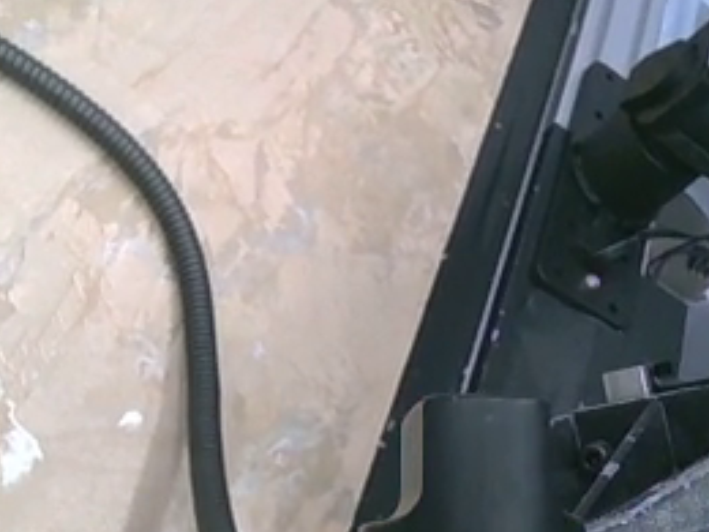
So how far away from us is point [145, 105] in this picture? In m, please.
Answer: 0.550 metres
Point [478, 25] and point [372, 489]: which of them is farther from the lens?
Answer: point [478, 25]
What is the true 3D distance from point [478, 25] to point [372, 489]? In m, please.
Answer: 0.335 metres
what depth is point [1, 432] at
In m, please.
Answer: 0.440 metres
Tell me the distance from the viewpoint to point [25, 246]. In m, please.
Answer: 0.484 metres
